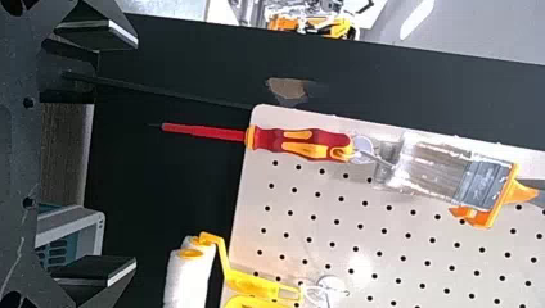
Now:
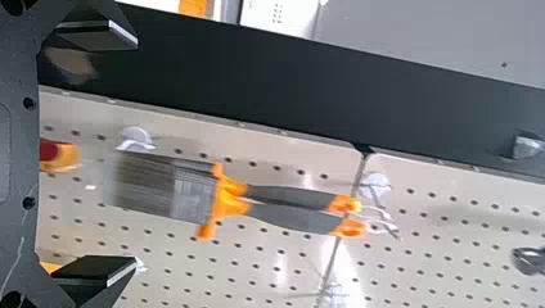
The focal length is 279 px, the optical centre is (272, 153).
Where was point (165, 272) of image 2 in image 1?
[366, 300]
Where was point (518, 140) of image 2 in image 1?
out of view
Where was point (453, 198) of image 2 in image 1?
out of view
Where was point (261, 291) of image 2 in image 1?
out of view
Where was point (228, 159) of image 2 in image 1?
hidden
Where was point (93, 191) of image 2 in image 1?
[307, 203]
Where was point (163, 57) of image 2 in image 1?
[372, 81]
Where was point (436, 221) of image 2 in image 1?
out of view
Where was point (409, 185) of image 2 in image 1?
out of view
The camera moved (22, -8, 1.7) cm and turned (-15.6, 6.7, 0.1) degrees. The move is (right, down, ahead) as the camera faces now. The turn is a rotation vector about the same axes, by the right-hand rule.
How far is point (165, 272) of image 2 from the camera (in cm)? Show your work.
In image 1: (366, 300)
Lens distortion: small
Without the rotation = (366, 300) rotated by (15.6, -6.7, -0.1) degrees = (324, 210)
Parallax in x = 324 - 165 = 159 px
Pixels from centre = 324 - 272 = 52 px
Depth = (focal length * move right - pixels from centre * move ahead) / parallax = (279 * 22 - 52 * 1.7) / 159 = (6138 - 88.4) / 159 = 6049.6 / 159 = 38.0 cm
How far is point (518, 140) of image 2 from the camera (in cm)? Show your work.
In image 1: out of view, so can't triangulate
Estimated depth ~ 36.0 cm
